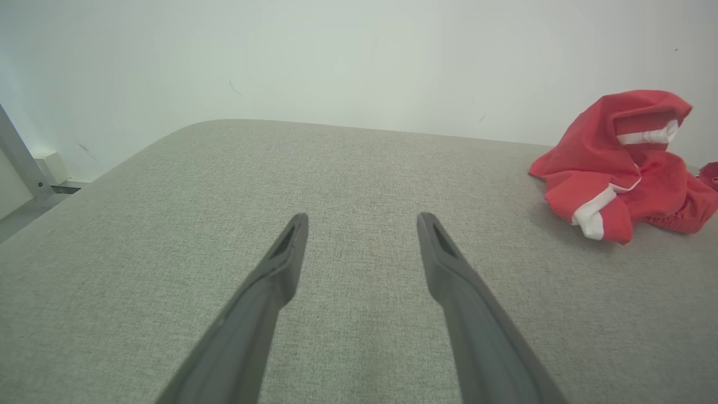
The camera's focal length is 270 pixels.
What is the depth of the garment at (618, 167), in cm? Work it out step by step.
Actual span ~ 13.0 cm
Edge pixels: (597, 99), (636, 223)
Span in the image = sqrt((636 - 597)**2 + (223 - 99)**2) = 130 px
Depth = focal length * actual span / span in the image = 270 * 13.0 / 130 = 27.0 cm
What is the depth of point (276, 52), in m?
0.575
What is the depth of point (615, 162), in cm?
27.0
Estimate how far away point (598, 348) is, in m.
0.186
